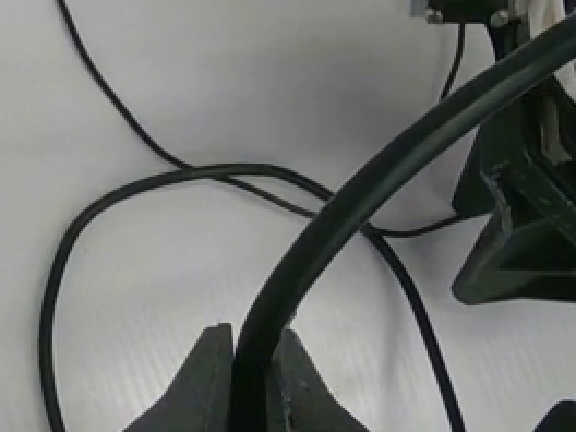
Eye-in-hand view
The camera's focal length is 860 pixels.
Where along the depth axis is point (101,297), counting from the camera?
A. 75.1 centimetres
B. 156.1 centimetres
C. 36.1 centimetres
C.

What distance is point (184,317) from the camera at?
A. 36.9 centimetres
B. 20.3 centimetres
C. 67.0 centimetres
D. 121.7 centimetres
A.

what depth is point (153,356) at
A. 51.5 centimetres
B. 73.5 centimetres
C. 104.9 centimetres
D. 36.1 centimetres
D.

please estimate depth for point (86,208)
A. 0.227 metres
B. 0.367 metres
B.

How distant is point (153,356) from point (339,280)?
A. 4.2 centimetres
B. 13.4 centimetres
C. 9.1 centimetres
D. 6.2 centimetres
C.

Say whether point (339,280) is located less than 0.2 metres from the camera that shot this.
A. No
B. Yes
A.

